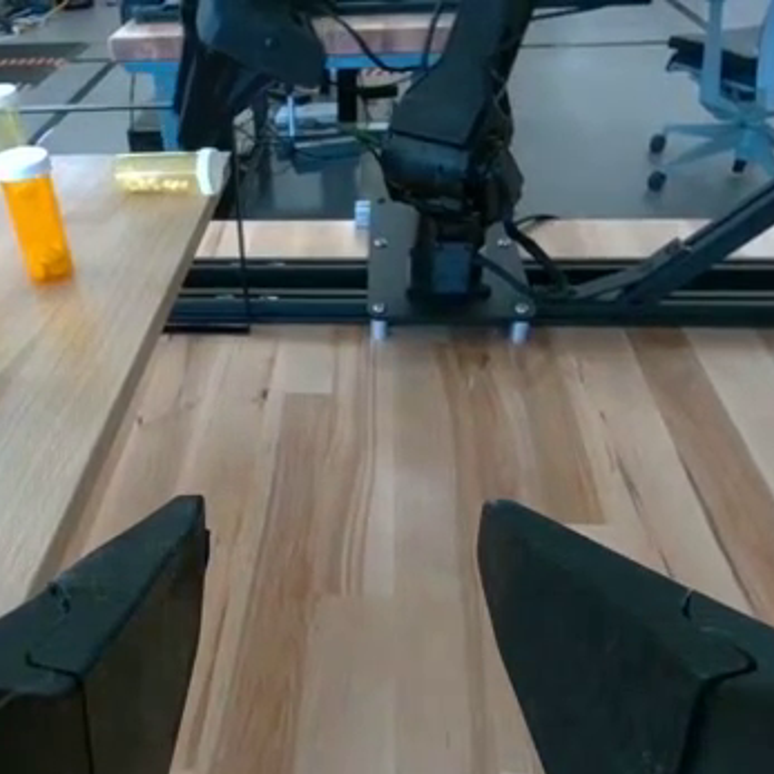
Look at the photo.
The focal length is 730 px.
Ignoring sideways offset, the yellow bottle at (21, 166) is ahead of the fingertips along the tool axis by 25 cm.
Pointing the TCP at the yellow bottle at (21, 166) means moving it in the image up.
The lateral correction needed for the yellow bottle at (21, 166) is to the left.
